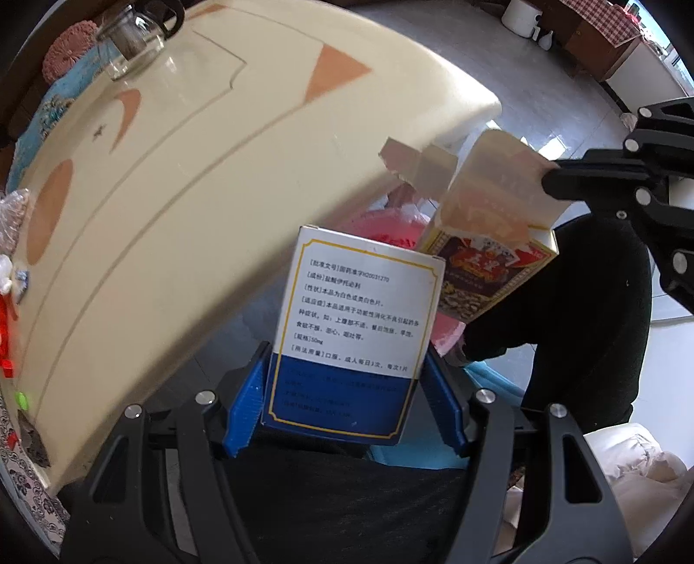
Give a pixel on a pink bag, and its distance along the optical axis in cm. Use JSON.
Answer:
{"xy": [382, 228], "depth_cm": 45.9}

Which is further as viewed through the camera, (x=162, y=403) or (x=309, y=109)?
(x=162, y=403)

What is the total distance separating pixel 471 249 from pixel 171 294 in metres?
0.23

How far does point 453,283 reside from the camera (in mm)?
139

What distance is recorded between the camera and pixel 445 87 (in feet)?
0.79

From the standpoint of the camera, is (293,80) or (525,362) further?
(525,362)

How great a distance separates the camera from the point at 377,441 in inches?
3.87

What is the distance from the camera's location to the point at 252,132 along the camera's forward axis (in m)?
0.23

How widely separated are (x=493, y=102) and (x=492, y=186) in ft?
0.84

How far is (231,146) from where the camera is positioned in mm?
225

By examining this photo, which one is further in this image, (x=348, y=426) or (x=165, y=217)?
(x=165, y=217)

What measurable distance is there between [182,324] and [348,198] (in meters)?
0.18

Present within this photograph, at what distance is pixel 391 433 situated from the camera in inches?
3.88

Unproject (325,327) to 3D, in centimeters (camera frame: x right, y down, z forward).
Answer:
(-0.8, 1.8, 9.8)

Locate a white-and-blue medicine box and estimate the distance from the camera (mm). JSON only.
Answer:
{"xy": [354, 321], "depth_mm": 99}

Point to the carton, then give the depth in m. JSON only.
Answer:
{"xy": [490, 243], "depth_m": 0.108}

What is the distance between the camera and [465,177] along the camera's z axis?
104 millimetres

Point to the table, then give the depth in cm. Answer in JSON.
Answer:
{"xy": [174, 217], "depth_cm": 21.3}

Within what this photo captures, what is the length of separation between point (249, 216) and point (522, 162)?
0.20 m

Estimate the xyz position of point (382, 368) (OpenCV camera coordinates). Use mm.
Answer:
(14, 35, 99)

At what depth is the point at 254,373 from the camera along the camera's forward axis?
9.0 centimetres
